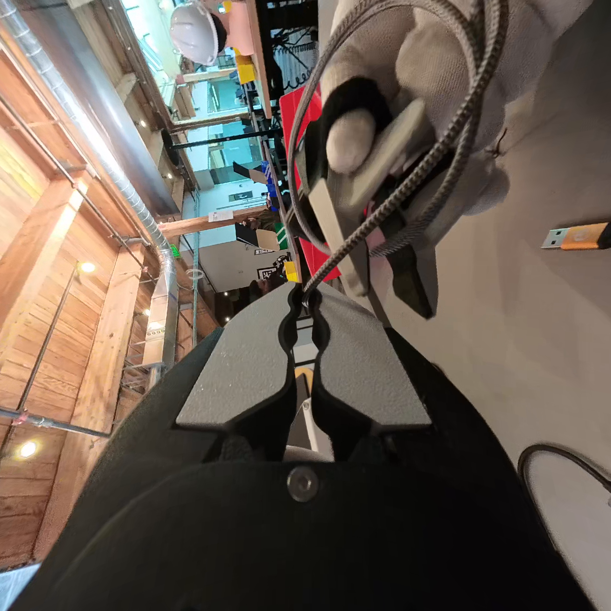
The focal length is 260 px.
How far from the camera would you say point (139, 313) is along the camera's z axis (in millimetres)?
4413

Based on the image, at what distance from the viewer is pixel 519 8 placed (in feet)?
0.299

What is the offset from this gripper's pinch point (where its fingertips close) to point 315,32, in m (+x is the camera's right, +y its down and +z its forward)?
(0.095, -2.588, 2.299)

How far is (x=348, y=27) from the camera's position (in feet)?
0.345

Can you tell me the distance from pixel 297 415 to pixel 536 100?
39.7 centimetres

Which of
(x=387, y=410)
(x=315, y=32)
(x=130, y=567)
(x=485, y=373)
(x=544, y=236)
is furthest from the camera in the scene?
(x=315, y=32)

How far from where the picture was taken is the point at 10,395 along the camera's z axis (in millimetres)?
2272

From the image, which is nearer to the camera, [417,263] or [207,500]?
[207,500]

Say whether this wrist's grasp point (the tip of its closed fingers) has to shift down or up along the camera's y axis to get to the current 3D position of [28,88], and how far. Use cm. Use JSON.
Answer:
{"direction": "up", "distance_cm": 238.5}

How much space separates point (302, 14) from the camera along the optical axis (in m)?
1.223

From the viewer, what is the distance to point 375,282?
19.03 inches

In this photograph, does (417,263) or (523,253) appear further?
(523,253)

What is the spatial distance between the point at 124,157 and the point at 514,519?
16.747ft

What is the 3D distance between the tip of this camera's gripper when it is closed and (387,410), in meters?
0.088

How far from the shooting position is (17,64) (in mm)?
2546

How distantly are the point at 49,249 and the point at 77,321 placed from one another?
1.008m

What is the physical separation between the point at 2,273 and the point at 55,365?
1.026 meters

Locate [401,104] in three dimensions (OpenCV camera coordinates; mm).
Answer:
(43, -91, 115)

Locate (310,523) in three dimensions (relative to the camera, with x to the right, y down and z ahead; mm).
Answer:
(1, 37, 44)

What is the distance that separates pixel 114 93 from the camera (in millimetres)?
3178

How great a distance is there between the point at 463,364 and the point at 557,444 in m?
0.097

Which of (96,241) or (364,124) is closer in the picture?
(364,124)

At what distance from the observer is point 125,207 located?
373.2cm

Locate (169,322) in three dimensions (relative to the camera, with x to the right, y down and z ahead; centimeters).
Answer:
(-201.3, 25.6, 378.3)

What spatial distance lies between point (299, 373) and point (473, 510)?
37.5cm

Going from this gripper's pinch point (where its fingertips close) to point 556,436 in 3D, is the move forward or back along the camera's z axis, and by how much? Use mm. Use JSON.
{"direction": "forward", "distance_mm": 49}

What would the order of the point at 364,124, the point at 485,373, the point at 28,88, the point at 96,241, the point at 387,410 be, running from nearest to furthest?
1. the point at 387,410
2. the point at 364,124
3. the point at 485,373
4. the point at 28,88
5. the point at 96,241
